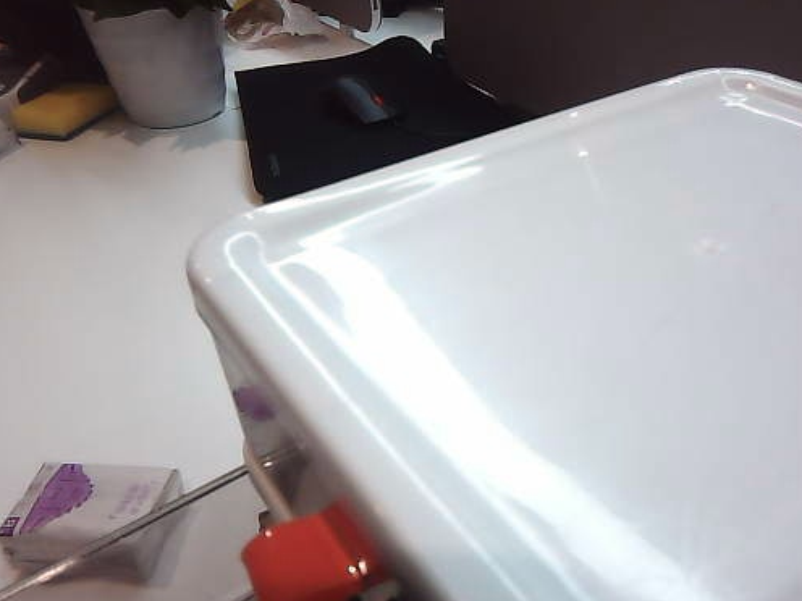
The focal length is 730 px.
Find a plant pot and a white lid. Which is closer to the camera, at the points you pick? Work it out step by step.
Plant pot: at (160, 58), depth ≈ 79.5 cm
White lid: at (616, 349), depth ≈ 10.9 cm
Depths: 10.9 < 79.5
Closer: white lid
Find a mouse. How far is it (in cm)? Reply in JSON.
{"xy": [358, 96], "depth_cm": 78.6}
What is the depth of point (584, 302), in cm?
11.9
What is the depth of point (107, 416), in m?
0.47
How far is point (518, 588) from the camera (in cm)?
7.9
